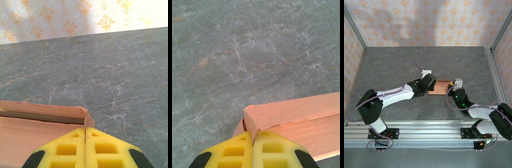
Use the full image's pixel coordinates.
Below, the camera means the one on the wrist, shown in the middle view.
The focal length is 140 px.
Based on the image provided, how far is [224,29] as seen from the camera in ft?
0.839

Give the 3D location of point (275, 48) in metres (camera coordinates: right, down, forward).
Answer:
(0.036, -0.067, 0.261)

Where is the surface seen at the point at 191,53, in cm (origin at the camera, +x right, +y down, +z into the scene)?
(-10.9, -5.1, 22.9)

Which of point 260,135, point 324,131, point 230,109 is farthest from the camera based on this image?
point 230,109

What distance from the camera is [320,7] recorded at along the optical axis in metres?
0.321

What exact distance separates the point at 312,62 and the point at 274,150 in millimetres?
231

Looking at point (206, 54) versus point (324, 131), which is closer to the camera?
point (324, 131)

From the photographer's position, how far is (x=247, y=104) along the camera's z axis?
0.713 ft

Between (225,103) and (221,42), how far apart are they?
0.366ft

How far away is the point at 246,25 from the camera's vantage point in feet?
0.878

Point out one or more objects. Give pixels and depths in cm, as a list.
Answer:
- paper box (306,112): 12.0 cm

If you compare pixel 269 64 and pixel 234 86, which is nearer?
pixel 234 86

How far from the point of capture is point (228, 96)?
21.6cm

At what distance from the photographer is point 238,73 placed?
0.232 meters

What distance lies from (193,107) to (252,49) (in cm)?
14.1

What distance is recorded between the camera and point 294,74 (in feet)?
0.823

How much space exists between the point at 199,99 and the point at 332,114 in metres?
0.176

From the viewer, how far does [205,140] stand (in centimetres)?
19.0
